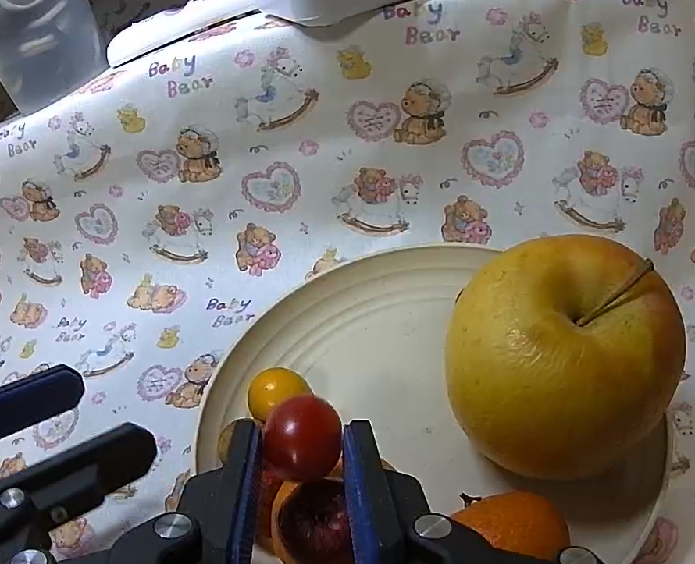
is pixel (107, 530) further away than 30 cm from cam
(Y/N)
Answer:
N
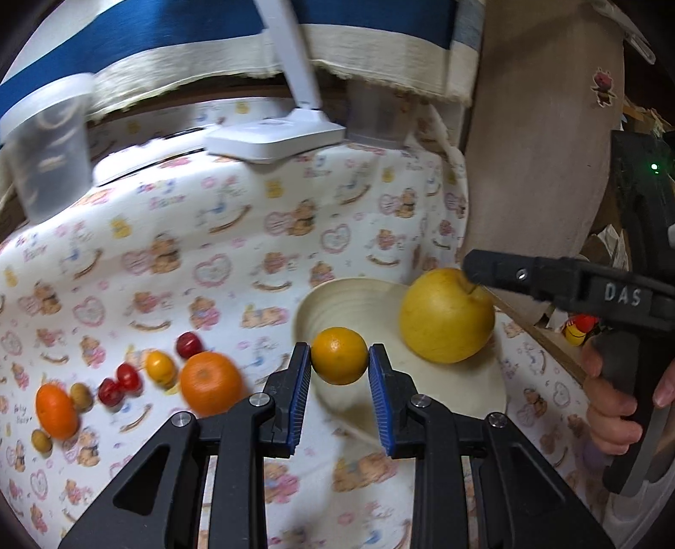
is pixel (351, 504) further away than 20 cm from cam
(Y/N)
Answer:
N
